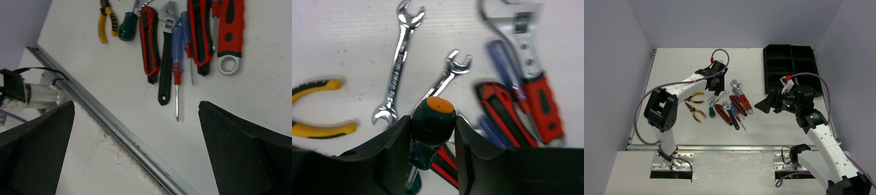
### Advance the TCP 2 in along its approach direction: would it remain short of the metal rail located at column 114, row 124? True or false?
True.

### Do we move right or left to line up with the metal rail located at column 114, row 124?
Left.

